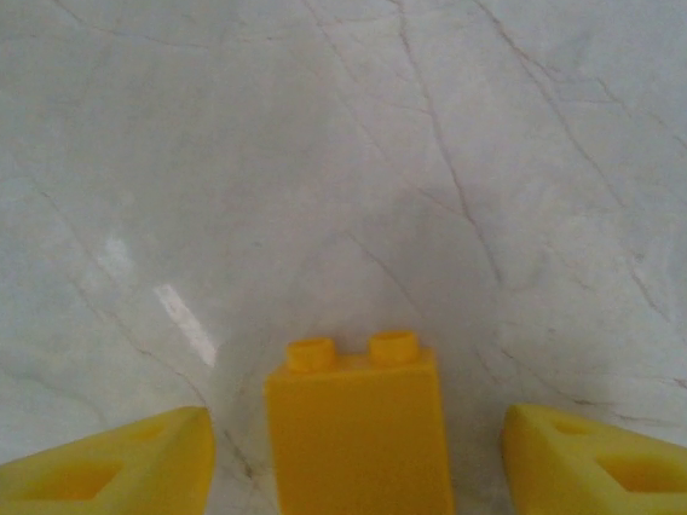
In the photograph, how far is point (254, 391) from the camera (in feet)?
0.34

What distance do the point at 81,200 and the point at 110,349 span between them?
0.04m

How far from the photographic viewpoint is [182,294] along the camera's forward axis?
105 millimetres

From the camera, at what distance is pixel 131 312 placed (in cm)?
10.7

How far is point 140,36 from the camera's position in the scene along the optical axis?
104 millimetres

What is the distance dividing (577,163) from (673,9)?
0.107ft

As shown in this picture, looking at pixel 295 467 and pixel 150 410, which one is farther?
pixel 150 410

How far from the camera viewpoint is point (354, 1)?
3.77 inches

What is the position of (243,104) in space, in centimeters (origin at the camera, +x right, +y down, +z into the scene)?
(-2.1, -3.2, 10.1)

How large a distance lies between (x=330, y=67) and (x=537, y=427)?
7.8cm

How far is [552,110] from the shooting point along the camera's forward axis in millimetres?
90

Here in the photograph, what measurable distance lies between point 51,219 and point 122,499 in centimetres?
7.4

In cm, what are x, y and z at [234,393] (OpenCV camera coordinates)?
(-2.4, 3.0, 10.4)

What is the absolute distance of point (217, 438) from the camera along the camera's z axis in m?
0.10

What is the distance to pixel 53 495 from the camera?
70 millimetres

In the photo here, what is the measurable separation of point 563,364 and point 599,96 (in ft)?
0.17

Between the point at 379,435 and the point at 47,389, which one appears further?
the point at 47,389

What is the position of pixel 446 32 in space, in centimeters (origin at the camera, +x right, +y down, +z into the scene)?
(2.0, -4.5, 9.3)

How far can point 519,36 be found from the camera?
0.298ft

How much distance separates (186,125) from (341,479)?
78 mm
